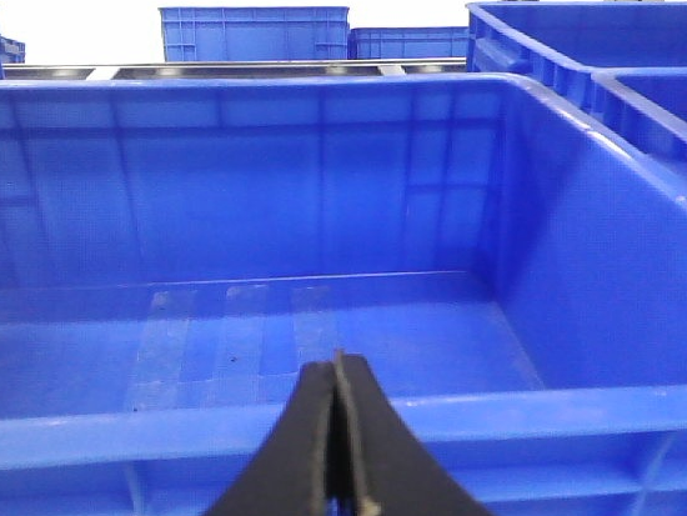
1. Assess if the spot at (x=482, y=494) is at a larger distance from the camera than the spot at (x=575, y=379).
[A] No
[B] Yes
[A] No
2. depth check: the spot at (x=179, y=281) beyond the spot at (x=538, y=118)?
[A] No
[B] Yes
[B] Yes
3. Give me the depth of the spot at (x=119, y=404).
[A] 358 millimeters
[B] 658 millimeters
[A] 358 millimeters
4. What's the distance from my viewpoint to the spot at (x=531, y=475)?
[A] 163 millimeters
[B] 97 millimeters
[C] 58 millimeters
[A] 163 millimeters
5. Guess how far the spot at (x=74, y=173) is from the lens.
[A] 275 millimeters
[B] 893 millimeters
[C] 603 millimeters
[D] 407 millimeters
[D] 407 millimeters
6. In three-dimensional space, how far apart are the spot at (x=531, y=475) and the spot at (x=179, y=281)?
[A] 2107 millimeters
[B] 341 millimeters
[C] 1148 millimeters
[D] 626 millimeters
[B] 341 millimeters
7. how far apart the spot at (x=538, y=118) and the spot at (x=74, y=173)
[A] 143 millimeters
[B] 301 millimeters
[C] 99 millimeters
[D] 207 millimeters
[B] 301 millimeters
